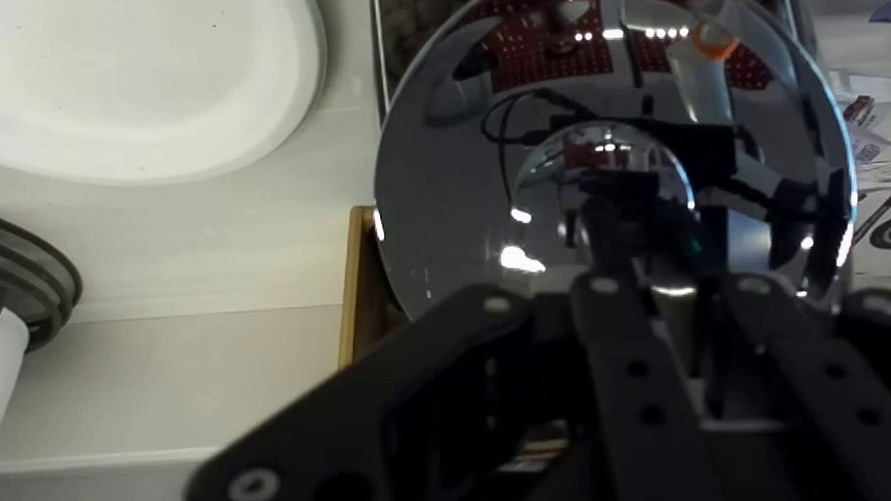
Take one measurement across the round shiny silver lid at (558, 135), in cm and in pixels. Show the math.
True size ≈ 12.2 cm
Edge pixels: (381, 141), (843, 126)
Size in pixels = √((843 − 381)² + (141 − 126)²) = 462 px
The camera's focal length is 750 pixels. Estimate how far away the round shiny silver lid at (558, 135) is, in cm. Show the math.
Depth = focal length × true size ÷ size in pixels = 750 × 12.2 ÷ 462 = 19.8 cm
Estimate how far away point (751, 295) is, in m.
0.124
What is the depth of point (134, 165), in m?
0.397
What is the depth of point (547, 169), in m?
0.197
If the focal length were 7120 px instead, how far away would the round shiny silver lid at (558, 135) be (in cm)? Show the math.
Depth = focal length × true size ÷ size in pixels = 7120 × 12.2 ÷ 462 = 188.0 cm
